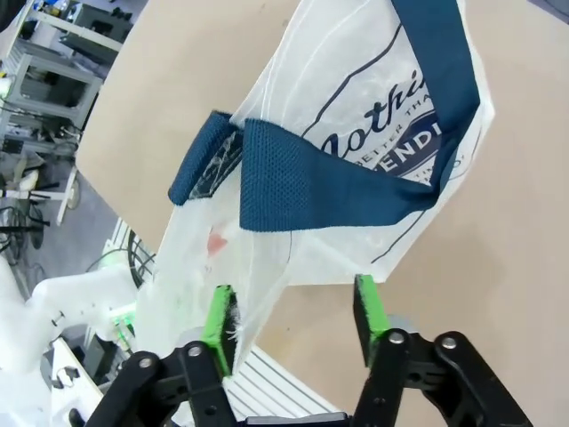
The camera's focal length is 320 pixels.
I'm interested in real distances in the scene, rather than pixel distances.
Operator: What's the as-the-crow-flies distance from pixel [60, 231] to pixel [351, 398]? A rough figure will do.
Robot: Around 268 centimeters.
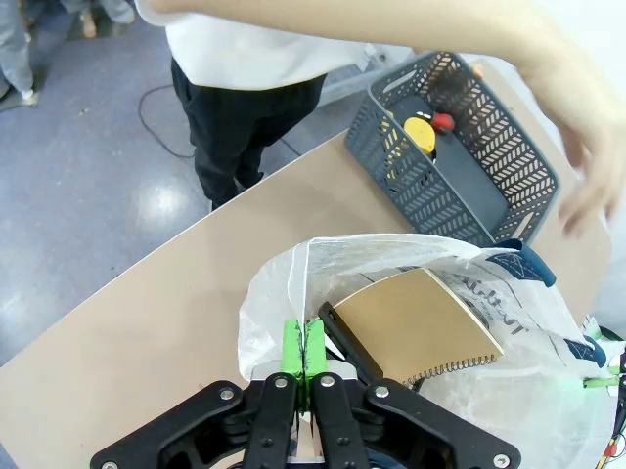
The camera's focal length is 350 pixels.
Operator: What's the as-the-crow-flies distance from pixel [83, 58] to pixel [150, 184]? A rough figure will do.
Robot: Around 86 centimeters.
